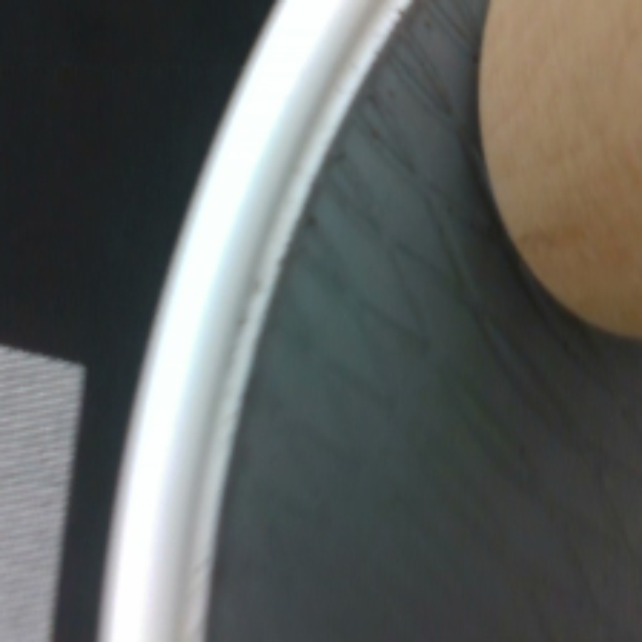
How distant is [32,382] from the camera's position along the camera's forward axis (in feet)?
1.000

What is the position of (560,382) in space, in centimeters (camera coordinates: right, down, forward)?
(4.4, 0.8, 13.7)

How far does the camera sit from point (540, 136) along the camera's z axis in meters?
0.100

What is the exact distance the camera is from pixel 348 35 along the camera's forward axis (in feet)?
0.423

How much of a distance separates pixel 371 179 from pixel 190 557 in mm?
58

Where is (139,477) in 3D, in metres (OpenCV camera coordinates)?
(-0.034, 0.018, 0.125)

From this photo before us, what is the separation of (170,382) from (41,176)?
8.26 inches

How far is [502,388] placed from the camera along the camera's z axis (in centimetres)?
13.6

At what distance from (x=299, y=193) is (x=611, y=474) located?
0.231 ft

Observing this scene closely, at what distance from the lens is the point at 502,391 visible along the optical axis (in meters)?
0.136

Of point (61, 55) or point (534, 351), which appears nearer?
point (534, 351)

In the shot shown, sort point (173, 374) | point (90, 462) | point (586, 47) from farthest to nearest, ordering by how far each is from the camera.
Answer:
1. point (90, 462)
2. point (173, 374)
3. point (586, 47)

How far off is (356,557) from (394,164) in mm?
51

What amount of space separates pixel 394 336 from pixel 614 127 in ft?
0.198

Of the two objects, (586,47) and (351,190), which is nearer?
(586,47)

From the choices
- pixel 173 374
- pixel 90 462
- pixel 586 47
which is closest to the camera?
pixel 586 47

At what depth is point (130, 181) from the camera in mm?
307

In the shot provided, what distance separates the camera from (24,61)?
1.004 feet

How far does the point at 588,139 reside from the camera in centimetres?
8.7

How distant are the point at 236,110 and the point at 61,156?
20.7 centimetres

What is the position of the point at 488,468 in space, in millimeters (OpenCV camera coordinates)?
(30, 19, 136)

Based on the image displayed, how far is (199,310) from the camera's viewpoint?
4.96 inches

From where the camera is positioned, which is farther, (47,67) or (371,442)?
(47,67)
